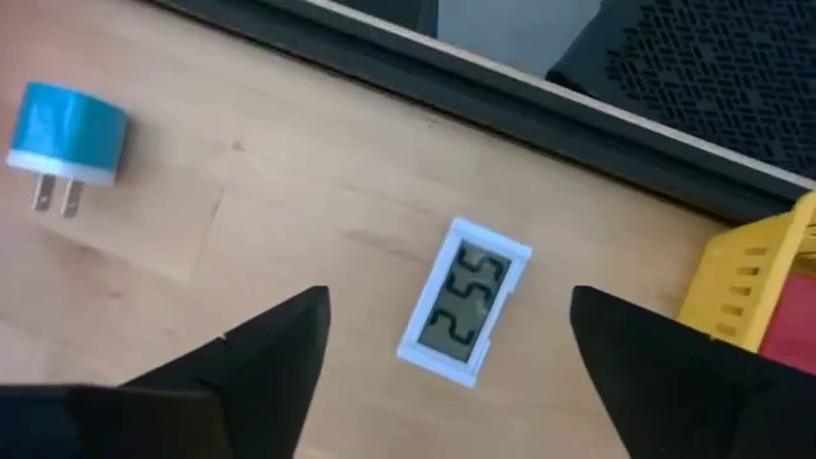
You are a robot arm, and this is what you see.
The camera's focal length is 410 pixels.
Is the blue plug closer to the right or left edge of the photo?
left

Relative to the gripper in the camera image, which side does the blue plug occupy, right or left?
left

